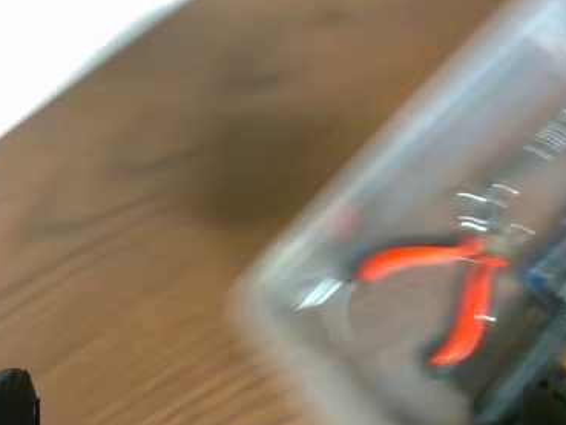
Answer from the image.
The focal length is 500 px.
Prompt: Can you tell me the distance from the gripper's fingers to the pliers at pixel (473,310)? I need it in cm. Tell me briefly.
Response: Around 25.3 centimetres to the pliers at pixel (473,310).

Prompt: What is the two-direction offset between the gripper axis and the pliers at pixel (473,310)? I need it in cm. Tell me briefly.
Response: It's 12.2 centimetres right and 11.5 centimetres down.

